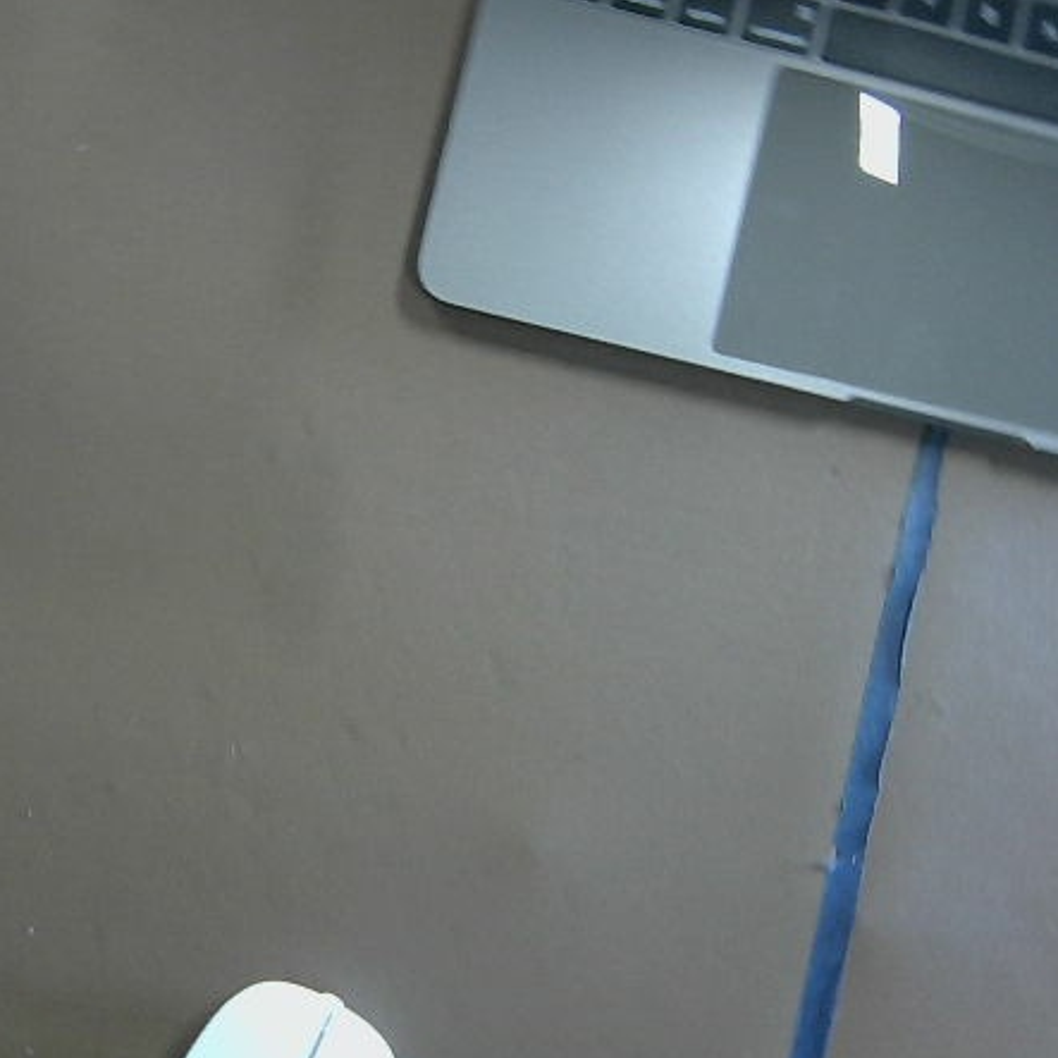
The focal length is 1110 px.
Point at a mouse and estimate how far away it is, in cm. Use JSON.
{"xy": [283, 1042], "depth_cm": 28.5}
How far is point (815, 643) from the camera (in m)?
0.316
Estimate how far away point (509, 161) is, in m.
0.313
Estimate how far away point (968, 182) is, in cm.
32.1
